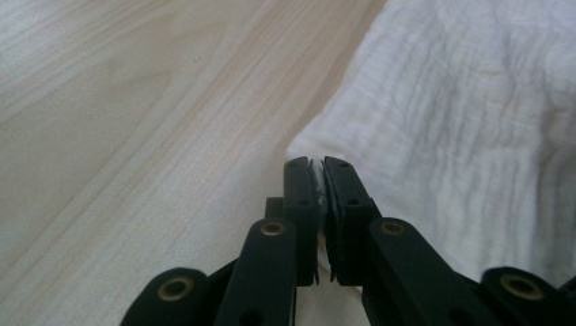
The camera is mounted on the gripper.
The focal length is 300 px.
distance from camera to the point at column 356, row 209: 75 mm
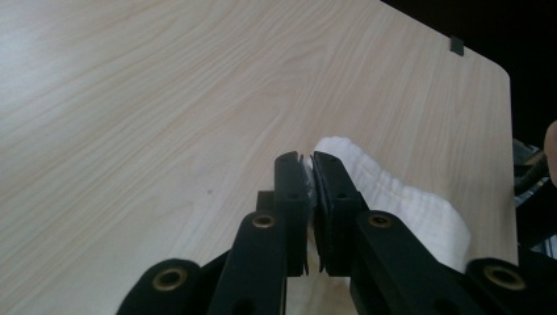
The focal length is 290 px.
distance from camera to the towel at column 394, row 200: 213 mm
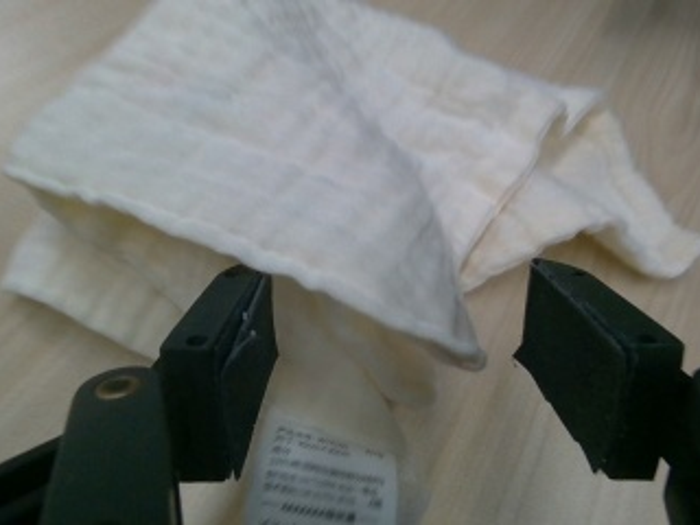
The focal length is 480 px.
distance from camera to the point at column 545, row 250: 172 mm
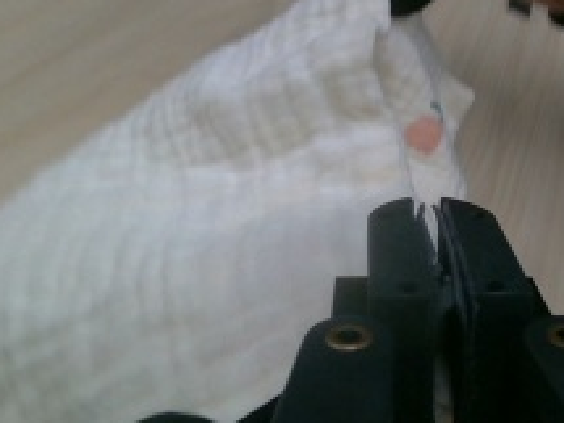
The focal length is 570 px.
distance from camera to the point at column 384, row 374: 62 mm
